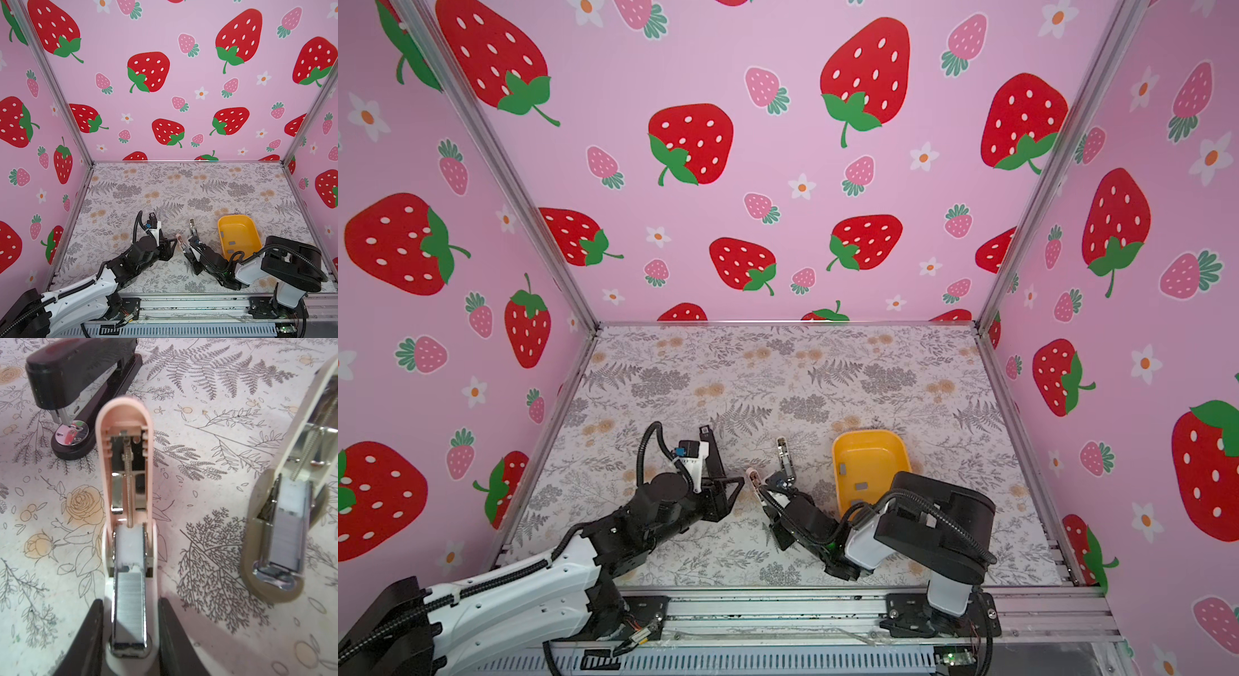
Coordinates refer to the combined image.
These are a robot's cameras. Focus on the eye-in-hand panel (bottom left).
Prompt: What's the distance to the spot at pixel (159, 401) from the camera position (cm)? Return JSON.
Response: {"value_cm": 18.5}

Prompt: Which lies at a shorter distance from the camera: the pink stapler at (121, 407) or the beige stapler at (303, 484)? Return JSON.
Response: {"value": "pink stapler"}

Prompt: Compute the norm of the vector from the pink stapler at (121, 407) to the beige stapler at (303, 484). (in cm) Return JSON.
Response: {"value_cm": 10.1}

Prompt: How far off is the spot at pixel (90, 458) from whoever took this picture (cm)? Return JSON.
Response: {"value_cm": 14.6}

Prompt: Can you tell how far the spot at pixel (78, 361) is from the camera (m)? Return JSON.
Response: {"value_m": 0.113}

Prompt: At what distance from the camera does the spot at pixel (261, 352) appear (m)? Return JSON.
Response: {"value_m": 0.231}

